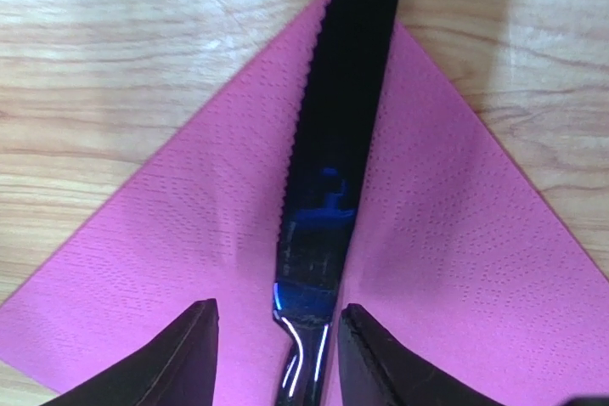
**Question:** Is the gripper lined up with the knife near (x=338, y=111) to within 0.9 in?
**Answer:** nope

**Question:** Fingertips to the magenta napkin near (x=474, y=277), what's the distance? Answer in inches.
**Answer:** 2.2 in

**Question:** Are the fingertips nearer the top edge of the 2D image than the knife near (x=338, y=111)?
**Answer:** nope

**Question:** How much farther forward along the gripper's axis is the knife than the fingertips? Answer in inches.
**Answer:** 0.7 in

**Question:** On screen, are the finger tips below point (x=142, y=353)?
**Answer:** nope

